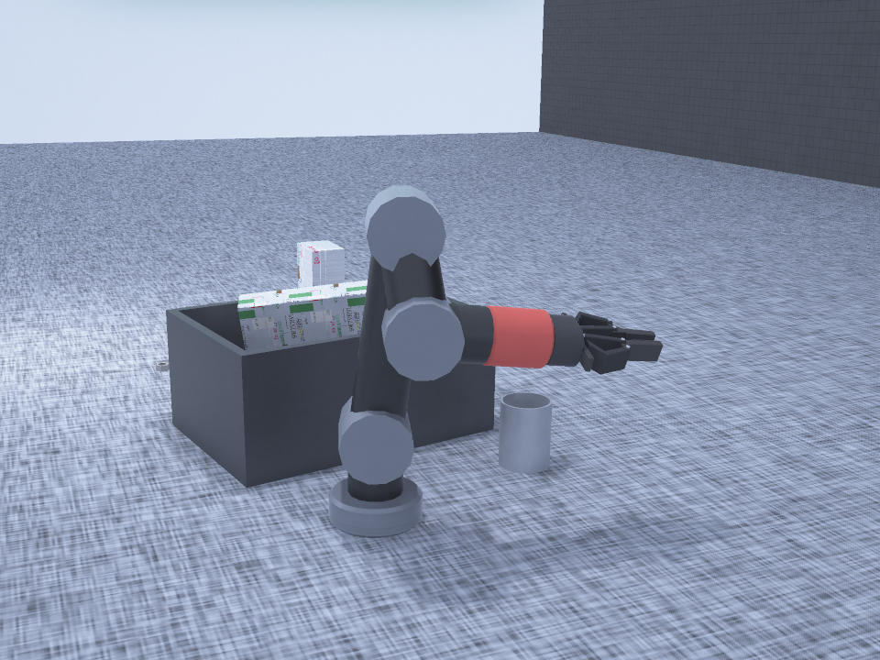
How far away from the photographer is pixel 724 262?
2658 mm

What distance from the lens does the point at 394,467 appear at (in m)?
1.136

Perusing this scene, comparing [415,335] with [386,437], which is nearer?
[415,335]

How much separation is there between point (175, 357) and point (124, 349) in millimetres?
455

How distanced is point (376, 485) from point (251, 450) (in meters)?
0.198

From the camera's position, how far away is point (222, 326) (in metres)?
1.478

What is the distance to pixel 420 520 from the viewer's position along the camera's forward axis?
118.3 centimetres

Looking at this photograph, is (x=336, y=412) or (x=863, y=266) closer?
(x=336, y=412)

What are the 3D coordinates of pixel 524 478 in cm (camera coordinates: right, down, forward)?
(10.8, 18.9, 131.3)

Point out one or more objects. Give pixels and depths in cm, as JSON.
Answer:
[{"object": "mug", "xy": [524, 432], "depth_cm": 131.4}]

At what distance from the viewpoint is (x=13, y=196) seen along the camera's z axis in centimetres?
362.5

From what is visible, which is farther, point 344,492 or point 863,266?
point 863,266

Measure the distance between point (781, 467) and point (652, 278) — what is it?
3.770 feet

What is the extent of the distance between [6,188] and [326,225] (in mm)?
1459

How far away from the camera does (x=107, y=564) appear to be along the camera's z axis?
108.5 centimetres

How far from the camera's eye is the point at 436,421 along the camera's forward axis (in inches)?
55.88

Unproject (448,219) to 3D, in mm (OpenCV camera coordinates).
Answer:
(27, -348, 3262)

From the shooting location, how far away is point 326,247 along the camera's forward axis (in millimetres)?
1853
